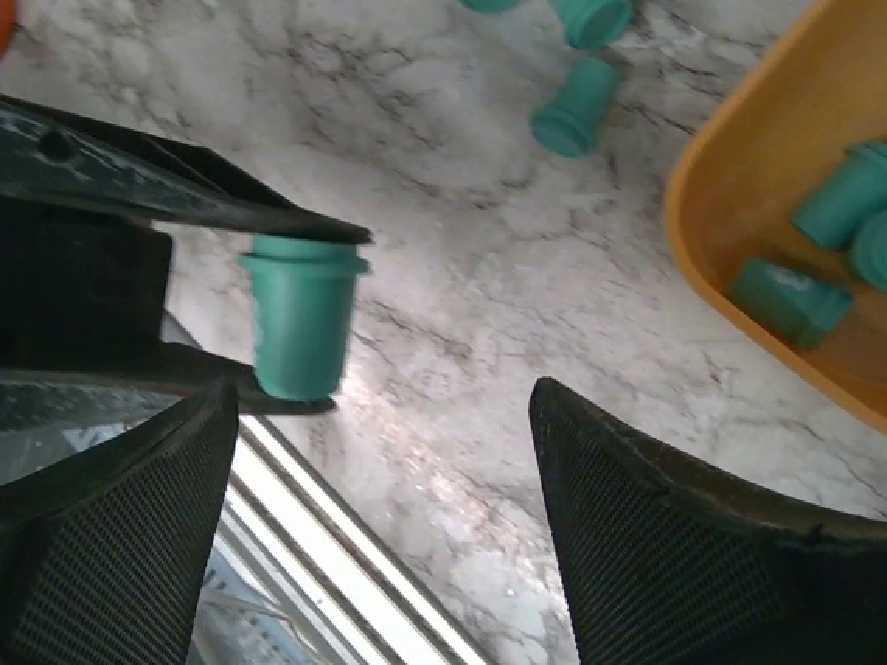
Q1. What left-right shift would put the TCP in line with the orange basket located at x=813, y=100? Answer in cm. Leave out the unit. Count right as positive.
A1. 20.3

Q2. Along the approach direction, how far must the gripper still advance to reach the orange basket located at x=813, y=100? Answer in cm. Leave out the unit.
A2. 18.2

